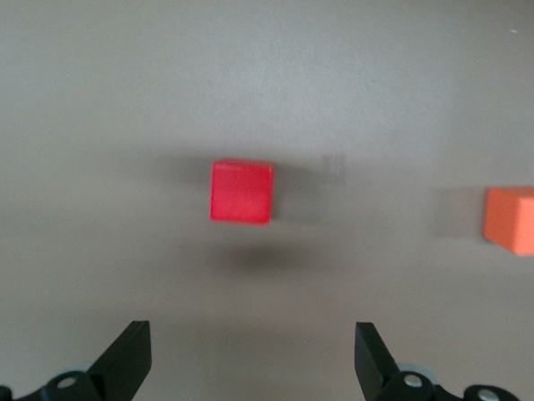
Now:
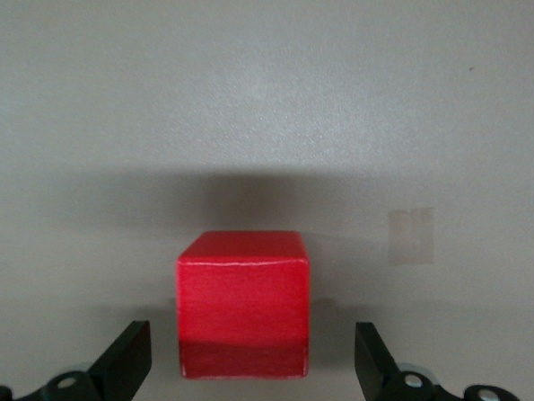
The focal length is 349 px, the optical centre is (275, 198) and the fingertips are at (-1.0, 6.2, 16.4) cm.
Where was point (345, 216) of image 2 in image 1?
[298, 156]
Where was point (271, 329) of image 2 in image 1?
[253, 198]
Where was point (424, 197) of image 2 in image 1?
[342, 149]
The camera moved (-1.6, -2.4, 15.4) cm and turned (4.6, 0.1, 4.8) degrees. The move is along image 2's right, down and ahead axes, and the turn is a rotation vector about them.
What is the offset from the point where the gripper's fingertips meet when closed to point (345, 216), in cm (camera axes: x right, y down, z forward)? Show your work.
Same point in image 1: (298, 156)
Lens distortion: small
Corrected for the turn = (298, 156) rotated by (-4.6, -0.1, -4.8) degrees = (295, 182)
Parallax in x = 295 - 345 = -50 px
Pixels from centre = 295 - 275 = 20 px
Depth = (focal length × move right - pixels from centre × move ahead) / parallax = (349 × (-1.6) - 20 × 15.4) / (-50) = (-558.4 - 308) / (-50) = -866.4 / (-50) = 17.3 cm
Right of the camera = (x - centre x) × depth / focal length = (345 - 275) × 17.3 / 349 = 3.5 cm
Down from the camera = (y - centre y) × depth / focal length = (216 - 198) × 17.3 / 349 = 0.9 cm
Offset = (right, down, depth) - fingertips = (3.5, 0.9, 17.3) - (-1.0, 6.2, 16.4) = (4.5, -5.3, 0.9) cm
Between the fingers? no
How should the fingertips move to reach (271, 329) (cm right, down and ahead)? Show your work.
Same point in image 1: (253, 198)
Lens distortion: small
Corrected for the turn = (253, 198) rotated by (-4.6, -0.1, -4.8) degrees = (254, 228)
Parallax in y = 228 - 329 = -101 px
Pixels from centre = 228 - 198 = 30 px
Depth = (focal length × move down - pixels from centre × move ahead) / parallax = (349 × (-2.4) - 30 × 15.4) / (-101) = (-837.6 - 462) / (-101) = -1299.6 / (-101) = 12.9 cm
Right of the camera = (x - centre x) × depth / focal length = (271 - 275) × 12.9 / 349 = -0.1 cm
Down from the camera = (y - centre y) × depth / focal length = (329 - 198) × 12.9 / 349 = 4.8 cm
Offset = (right, down, depth) - fingertips = (-0.1, 4.8, 12.9) - (-1.0, 6.2, 16.4) = (0.9, -1.4, -3.5) cm
Between the fingers? maybe
